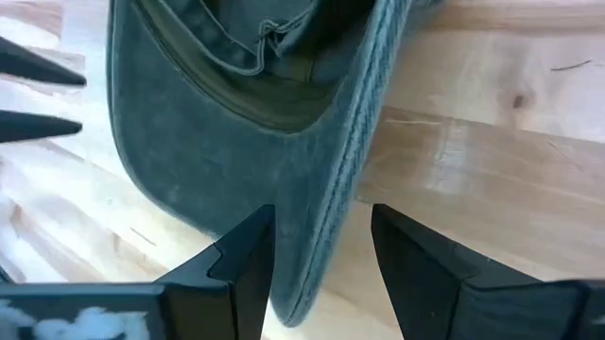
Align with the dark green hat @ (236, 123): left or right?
Left.
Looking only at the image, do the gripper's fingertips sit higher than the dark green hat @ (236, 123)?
No.
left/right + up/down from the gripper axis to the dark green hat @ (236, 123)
Left 4.5 centimetres / up 2.1 centimetres.
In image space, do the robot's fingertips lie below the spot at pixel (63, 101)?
Yes.
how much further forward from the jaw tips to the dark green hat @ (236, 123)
6.7 centimetres.
